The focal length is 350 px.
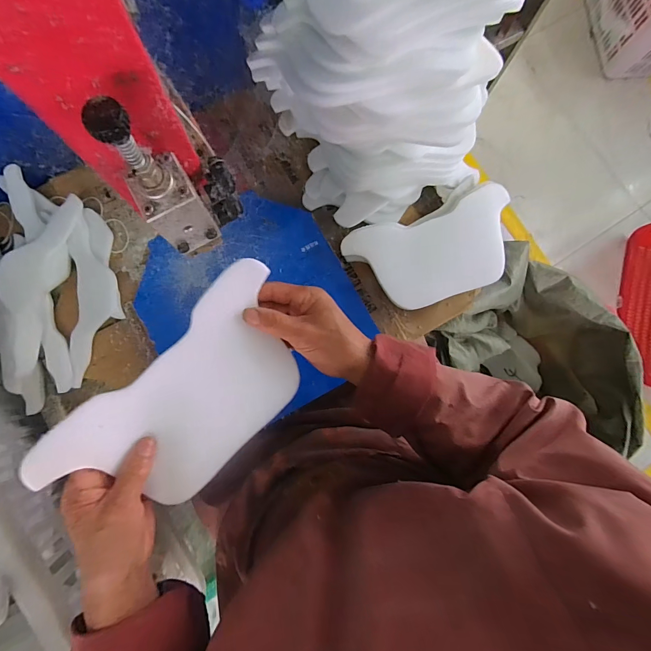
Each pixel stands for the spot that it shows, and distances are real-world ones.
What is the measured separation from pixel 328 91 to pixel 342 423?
431mm

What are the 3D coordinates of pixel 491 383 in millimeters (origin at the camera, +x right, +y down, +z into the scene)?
(185, 65, 398)

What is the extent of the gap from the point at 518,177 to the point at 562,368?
86.7 cm

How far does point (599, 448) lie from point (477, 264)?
1.044 feet

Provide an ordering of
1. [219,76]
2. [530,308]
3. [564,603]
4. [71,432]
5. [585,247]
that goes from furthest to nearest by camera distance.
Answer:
[585,247] > [530,308] > [219,76] > [71,432] > [564,603]

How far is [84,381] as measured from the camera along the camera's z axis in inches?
19.37

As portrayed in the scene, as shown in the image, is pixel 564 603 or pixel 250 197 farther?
pixel 250 197

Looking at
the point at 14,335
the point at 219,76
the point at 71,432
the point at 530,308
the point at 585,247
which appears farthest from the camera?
the point at 585,247

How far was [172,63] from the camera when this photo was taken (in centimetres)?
48.8

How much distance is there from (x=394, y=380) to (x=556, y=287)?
678mm

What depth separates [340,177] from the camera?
51.4 centimetres

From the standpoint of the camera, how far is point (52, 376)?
47.2 centimetres

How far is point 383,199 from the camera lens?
52.1cm

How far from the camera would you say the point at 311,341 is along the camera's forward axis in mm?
332

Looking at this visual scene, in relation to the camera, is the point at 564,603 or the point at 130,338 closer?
the point at 564,603

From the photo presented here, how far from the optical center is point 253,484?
1.772 feet

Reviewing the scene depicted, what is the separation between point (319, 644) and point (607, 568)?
0.598ft

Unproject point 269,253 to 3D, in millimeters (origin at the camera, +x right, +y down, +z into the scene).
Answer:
(-86, -109, 533)

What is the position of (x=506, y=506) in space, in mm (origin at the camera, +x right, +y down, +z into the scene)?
(121, 122, 237)

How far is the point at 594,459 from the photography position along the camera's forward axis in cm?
27.2

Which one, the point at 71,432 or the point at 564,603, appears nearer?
the point at 564,603

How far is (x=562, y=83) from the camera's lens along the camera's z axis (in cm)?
143.6

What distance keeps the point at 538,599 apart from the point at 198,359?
0.991ft
